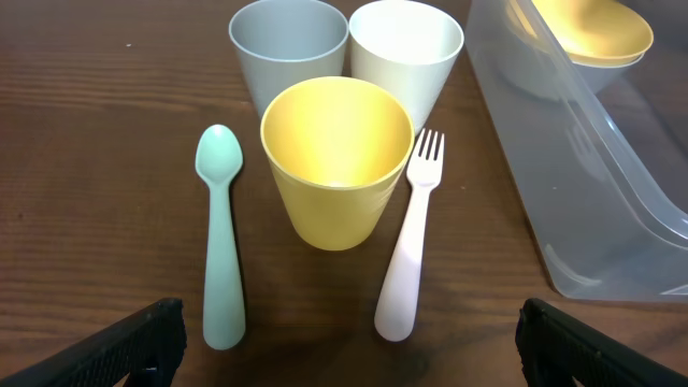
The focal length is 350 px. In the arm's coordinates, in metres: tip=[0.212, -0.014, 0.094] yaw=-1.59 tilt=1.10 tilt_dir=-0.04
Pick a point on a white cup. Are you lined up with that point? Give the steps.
White cup: at (406, 42)
Spot straight below the gripper: (331, 382)
Gap right in the picture: about 0.046 m
Gap up in the picture: about 0.217 m
Picture right, in the arm's axes = (cos(yaw), sin(yaw)) = (cos(-1.59), sin(-1.59)) = (-0.019, -1.000)
Picture up, in the arm's axes = (-sin(yaw), cos(yaw)) = (1.000, -0.019)
Move = gap right * picture right + gap up * picture up = 0.046 * (-0.019, -1.000) + 0.217 * (1.000, -0.019) = (0.216, -0.050) m
New position = tip + move = (0.212, -0.014) + (0.216, -0.050) = (0.428, -0.064) m
Distance to move = sqrt(0.216^2 + (-0.050)^2) = 0.222 m
Lined up (within 0.02 m)? 0.222 >= 0.02, so no
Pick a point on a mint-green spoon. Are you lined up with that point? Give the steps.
Mint-green spoon: at (218, 154)
Spot straight below the gripper: (331, 382)
Gap right in the picture: about -0.087 m
Gap up in the picture: about 0.141 m
Picture right, in the arm's axes = (cos(yaw), sin(yaw)) = (cos(-1.59), sin(-1.59)) = (-0.019, -1.000)
Picture up, in the arm's axes = (-sin(yaw), cos(yaw)) = (1.000, -0.019)
Move = gap right * picture right + gap up * picture up = -0.087 * (-0.019, -1.000) + 0.141 * (1.000, -0.019) = (0.143, 0.084) m
New position = tip + move = (0.212, -0.014) + (0.143, 0.084) = (0.355, 0.070) m
Distance to move = sqrt(0.143^2 + 0.084^2) = 0.166 m
Lined up (within 0.02 m)? 0.166 >= 0.02, so no
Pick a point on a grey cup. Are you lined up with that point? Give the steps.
Grey cup: at (287, 32)
Spot straight below the gripper: (331, 382)
Gap right in the picture: about -0.042 m
Gap up in the picture: about 0.213 m
Picture right, in the arm's axes = (cos(yaw), sin(yaw)) = (cos(-1.59), sin(-1.59)) = (-0.019, -1.000)
Picture up, in the arm's axes = (-sin(yaw), cos(yaw)) = (1.000, -0.019)
Move = gap right * picture right + gap up * picture up = -0.042 * (-0.019, -1.000) + 0.213 * (1.000, -0.019) = (0.214, 0.038) m
New position = tip + move = (0.212, -0.014) + (0.214, 0.038) = (0.426, 0.024) m
Distance to move = sqrt(0.214^2 + 0.038^2) = 0.217 m
Lined up (within 0.02 m)? 0.217 >= 0.02, so no
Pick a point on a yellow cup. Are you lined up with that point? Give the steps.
Yellow cup: at (335, 125)
Spot straight below the gripper: (331, 382)
Gap right in the picture: about -0.004 m
Gap up in the picture: about 0.128 m
Picture right, in the arm's axes = (cos(yaw), sin(yaw)) = (cos(-1.59), sin(-1.59)) = (-0.019, -1.000)
Picture up, in the arm's axes = (-sin(yaw), cos(yaw)) = (1.000, -0.019)
Move = gap right * picture right + gap up * picture up = -0.004 * (-0.019, -1.000) + 0.128 * (1.000, -0.019) = (0.128, 0.002) m
New position = tip + move = (0.212, -0.014) + (0.128, 0.002) = (0.340, -0.012) m
Distance to move = sqrt(0.128^2 + 0.002^2) = 0.128 m
Lined up (within 0.02 m)? 0.128 >= 0.02, so no
